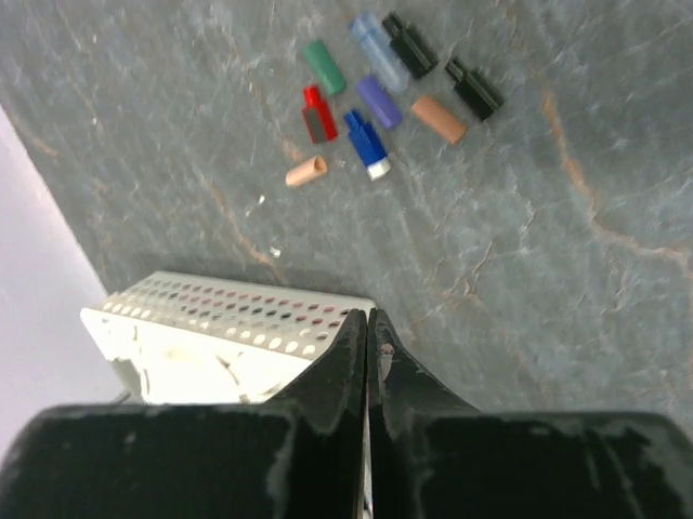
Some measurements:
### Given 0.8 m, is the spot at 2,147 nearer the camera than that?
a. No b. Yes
b. Yes

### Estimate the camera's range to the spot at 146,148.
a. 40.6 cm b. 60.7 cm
a. 40.6 cm

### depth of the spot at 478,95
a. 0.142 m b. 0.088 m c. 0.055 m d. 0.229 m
d. 0.229 m

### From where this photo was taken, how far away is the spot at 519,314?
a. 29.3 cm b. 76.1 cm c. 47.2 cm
a. 29.3 cm

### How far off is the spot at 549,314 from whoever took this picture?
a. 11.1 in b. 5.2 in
a. 11.1 in

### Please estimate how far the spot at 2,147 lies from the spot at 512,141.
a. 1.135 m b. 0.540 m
b. 0.540 m

